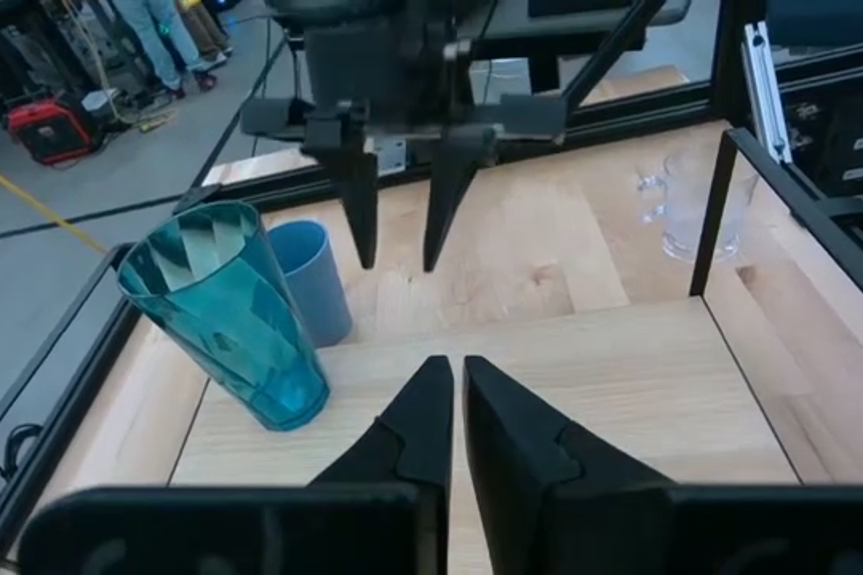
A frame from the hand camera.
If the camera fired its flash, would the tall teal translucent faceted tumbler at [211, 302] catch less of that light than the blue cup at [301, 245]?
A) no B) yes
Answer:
A
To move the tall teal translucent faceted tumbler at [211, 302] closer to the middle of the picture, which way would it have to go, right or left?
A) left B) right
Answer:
B
